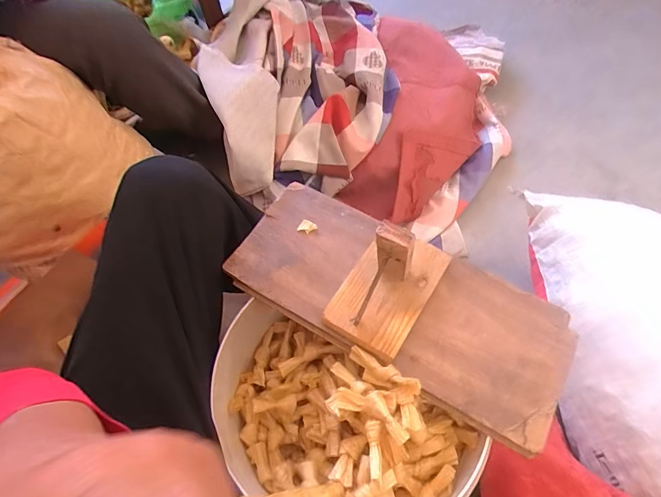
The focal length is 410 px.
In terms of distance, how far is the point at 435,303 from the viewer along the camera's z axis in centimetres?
45.8

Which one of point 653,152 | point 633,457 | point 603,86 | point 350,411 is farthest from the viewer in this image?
point 603,86

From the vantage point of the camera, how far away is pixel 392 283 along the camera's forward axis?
45.0 centimetres

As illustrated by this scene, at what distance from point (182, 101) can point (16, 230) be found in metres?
0.326

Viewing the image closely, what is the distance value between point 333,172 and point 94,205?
0.422m

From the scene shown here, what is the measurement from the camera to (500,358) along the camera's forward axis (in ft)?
1.401

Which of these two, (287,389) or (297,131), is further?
(297,131)

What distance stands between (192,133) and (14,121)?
330 mm

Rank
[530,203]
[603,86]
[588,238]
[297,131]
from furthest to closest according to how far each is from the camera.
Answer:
[603,86] → [297,131] → [530,203] → [588,238]

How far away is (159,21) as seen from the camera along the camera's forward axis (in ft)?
2.924

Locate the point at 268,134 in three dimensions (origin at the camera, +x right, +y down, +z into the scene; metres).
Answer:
(-0.113, -0.206, 0.736)

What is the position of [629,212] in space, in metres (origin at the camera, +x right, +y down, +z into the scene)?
(0.452, -0.054, 0.614)

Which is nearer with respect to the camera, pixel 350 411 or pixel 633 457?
pixel 350 411

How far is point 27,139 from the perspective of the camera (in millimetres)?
512

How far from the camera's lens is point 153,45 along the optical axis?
0.609 meters

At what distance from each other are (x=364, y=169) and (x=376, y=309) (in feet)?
1.547

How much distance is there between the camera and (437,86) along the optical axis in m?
0.952

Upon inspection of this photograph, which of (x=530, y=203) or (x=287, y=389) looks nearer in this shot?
(x=287, y=389)

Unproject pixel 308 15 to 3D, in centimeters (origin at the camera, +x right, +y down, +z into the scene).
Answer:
(-5.5, -57.4, 100.1)

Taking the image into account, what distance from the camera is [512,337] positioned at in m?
0.436

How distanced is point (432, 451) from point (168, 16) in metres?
1.040

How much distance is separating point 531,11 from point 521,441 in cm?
123.6

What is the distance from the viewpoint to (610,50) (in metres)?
1.085
